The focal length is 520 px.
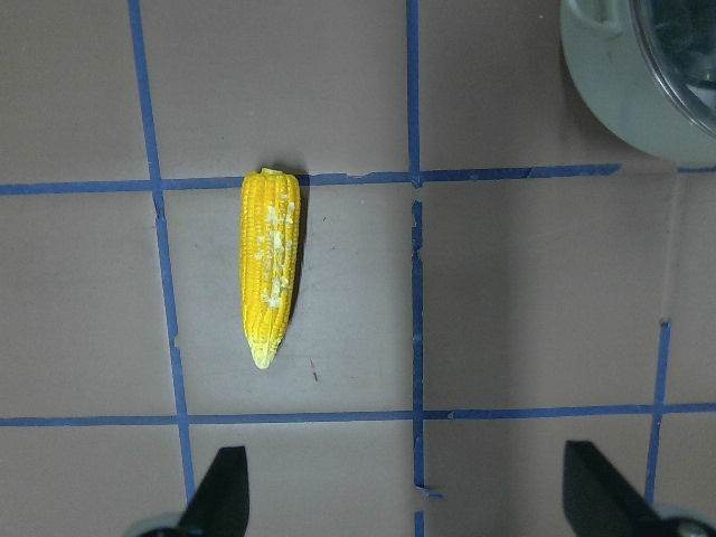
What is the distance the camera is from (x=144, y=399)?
52.0 centimetres

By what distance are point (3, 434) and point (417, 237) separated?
46.3 centimetres

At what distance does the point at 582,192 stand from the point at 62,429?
55.4 cm

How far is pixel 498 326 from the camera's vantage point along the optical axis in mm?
498

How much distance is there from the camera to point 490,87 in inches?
17.67

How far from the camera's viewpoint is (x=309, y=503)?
54.6 cm

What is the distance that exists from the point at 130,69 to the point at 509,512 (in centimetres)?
56.1

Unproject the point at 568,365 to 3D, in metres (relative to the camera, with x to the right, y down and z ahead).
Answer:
(0.195, 0.095, 0.506)

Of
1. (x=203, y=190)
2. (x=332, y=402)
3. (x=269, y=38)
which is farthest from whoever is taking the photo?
(x=332, y=402)

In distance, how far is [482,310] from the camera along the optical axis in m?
0.49

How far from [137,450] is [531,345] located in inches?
16.09

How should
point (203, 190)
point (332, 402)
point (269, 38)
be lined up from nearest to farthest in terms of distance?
point (269, 38) < point (203, 190) < point (332, 402)

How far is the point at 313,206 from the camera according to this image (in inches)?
18.66

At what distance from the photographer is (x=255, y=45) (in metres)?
0.44

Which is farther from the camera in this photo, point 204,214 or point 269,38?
point 204,214

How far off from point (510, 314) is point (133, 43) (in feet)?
1.35

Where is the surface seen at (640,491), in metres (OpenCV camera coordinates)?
(0.281, 0.231, 0.537)

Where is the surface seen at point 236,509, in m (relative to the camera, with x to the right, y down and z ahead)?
(-0.031, 0.058, 0.125)

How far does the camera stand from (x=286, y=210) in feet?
1.43

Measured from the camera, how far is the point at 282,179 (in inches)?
17.08

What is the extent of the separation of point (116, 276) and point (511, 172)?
37.6cm

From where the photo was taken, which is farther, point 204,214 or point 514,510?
point 514,510
